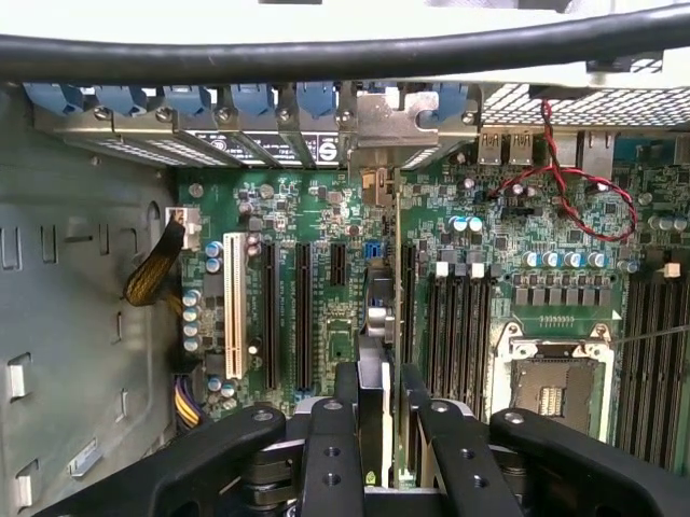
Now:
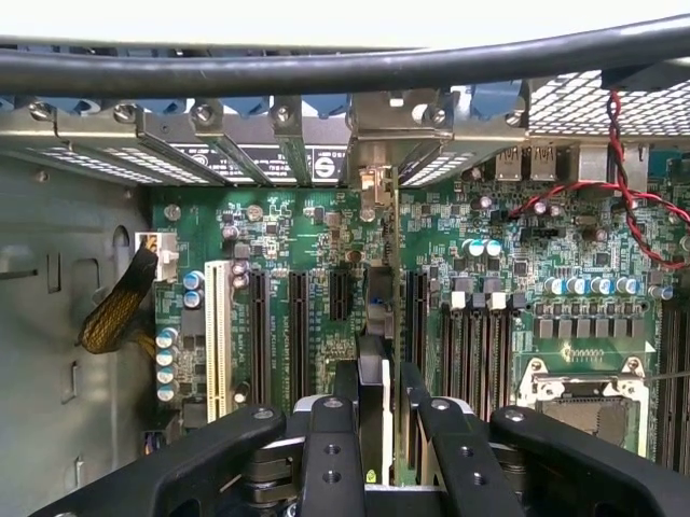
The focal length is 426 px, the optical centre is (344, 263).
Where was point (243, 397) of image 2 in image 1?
[255, 350]
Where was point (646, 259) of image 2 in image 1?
[616, 236]
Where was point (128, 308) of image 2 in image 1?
[161, 271]
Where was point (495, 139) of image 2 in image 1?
[457, 134]
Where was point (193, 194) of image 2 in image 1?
[213, 175]
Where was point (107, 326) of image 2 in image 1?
[146, 283]
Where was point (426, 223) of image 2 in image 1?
[417, 201]
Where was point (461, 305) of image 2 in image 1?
[445, 273]
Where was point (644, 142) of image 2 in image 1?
[610, 131]
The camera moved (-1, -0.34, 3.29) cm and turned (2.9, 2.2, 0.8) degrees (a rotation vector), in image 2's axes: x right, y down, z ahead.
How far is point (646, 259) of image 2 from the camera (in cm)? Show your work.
In image 1: (616, 236)
Lens distortion: small
Without the rotation = (616, 236) rotated by (-2.9, -2.2, -0.8) degrees = (593, 254)
Disparity in x = 593 - 646 = -53 px
Pixels from centre = 593 - 344 = 249 px
Depth = (focal length * move right - pixels from centre * move ahead) / disparity = (426 * (-1) - 249 * 3.29) / (-53) = (-426 - 819.21) / (-53) = -1245.21 / (-53) = 23.5 cm
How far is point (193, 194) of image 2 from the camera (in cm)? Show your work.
In image 1: (213, 175)
Lens distortion: small
Without the rotation = (213, 175) rotated by (-2.9, -2.2, -0.8) degrees = (195, 198)
Disparity in y = 198 - 194 = 4 px, too small to triangulate
Depth by eye: about 21.9 cm
